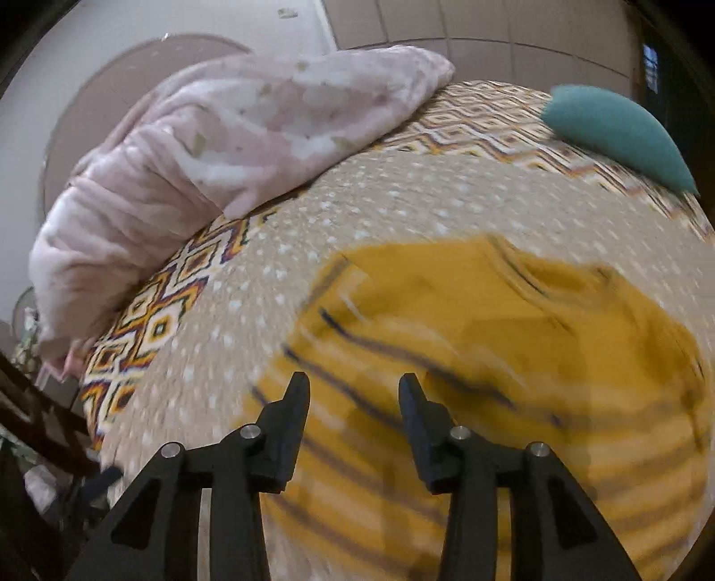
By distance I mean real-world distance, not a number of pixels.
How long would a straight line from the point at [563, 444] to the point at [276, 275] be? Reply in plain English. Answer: The distance of the point at [563, 444] from the point at [276, 275] is about 31.3cm.
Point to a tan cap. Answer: No tan cap in view, so I can't say.
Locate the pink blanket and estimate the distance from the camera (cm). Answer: [233, 148], 36.4cm
